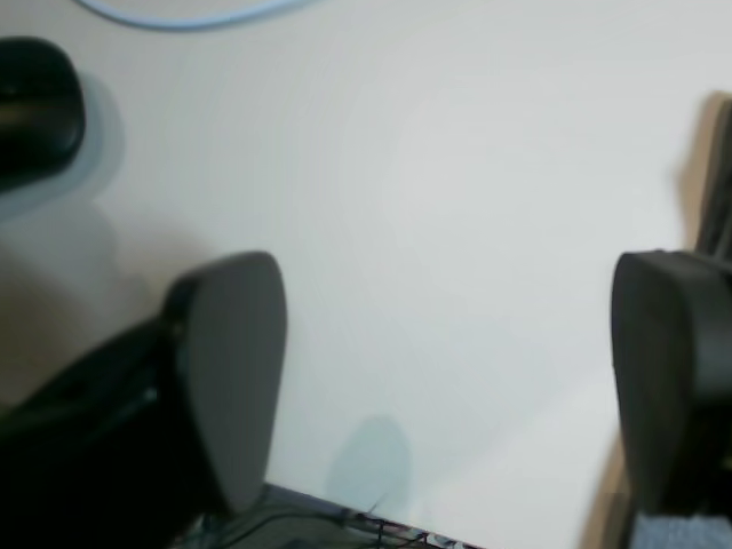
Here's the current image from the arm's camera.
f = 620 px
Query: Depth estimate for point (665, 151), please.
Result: ~23.8 centimetres
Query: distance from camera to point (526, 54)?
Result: ~26.4 centimetres
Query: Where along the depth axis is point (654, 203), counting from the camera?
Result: ~23.4 centimetres
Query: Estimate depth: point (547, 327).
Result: ~23.4 centimetres
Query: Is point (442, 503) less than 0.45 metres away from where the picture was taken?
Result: yep
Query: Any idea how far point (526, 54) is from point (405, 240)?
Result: ~9.5 centimetres
